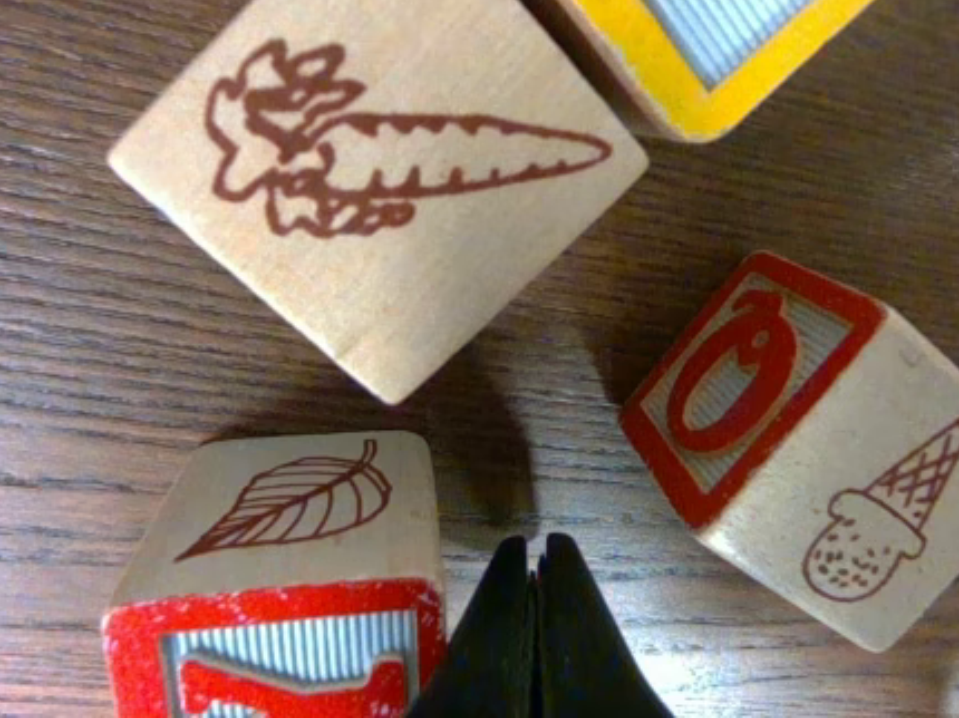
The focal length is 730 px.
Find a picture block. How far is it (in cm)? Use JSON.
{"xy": [841, 462], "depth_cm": 7.2}
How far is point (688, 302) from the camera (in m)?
0.10
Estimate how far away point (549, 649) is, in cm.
6.6
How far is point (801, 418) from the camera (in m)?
0.07
